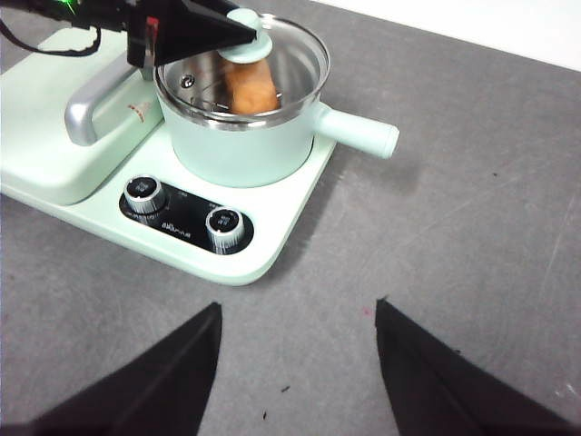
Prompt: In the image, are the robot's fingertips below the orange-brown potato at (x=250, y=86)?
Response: Yes.

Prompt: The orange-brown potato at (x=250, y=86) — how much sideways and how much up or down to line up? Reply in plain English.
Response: Move the gripper 4.4 centimetres to the left and 4.7 centimetres up.

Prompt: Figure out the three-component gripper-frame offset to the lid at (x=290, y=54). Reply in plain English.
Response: 0.7 centimetres to the left, 7.4 centimetres up and 32.9 centimetres forward from the fingertips.

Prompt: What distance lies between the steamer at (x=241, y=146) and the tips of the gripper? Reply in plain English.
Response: Something like 25.9 centimetres.

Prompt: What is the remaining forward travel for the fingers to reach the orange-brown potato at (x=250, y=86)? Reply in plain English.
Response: Looks like 29.0 centimetres.

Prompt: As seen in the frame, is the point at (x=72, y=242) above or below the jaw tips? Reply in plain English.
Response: In the frame, the point at (x=72, y=242) is above the jaw tips.

